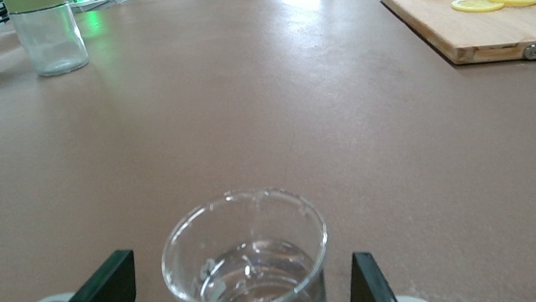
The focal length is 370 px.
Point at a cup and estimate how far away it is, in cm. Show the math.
Pixel: (244, 257)
Endpoints: (162, 271), (322, 271)
Span in pixels = 322 - 162 = 160 px
Physical span ~ 6.8 cm
Depth = focal length * physical span / span in pixels = 370 * 6.8 / 160 = 15.7 cm
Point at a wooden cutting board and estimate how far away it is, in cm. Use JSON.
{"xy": [493, 36], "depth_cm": 35.5}
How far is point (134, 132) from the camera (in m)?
0.308
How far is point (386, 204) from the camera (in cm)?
19.6
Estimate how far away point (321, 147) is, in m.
0.252
